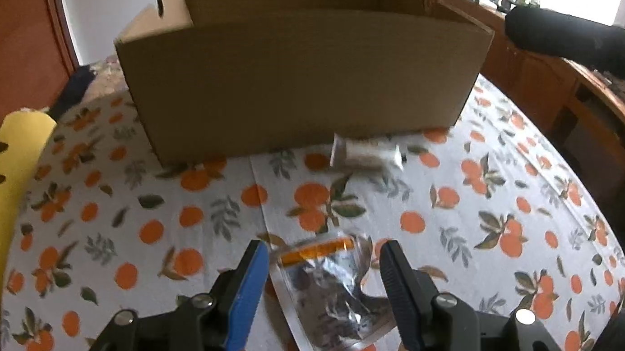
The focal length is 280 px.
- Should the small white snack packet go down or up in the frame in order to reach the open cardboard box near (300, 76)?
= up
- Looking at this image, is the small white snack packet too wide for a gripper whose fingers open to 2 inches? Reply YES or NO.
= NO
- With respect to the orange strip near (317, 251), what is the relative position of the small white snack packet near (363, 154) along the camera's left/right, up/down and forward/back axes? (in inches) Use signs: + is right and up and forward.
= [1.5, 2.6, 2.3]
